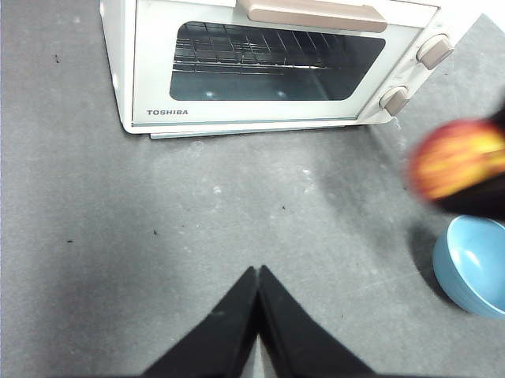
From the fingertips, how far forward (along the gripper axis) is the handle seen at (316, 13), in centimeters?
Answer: 21.1
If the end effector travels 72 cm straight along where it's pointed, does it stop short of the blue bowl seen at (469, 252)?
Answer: No
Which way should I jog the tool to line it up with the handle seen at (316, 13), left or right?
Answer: right
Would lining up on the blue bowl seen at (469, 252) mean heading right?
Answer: Yes
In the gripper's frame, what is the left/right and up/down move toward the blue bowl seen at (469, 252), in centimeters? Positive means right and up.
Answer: 26.3, -16.2
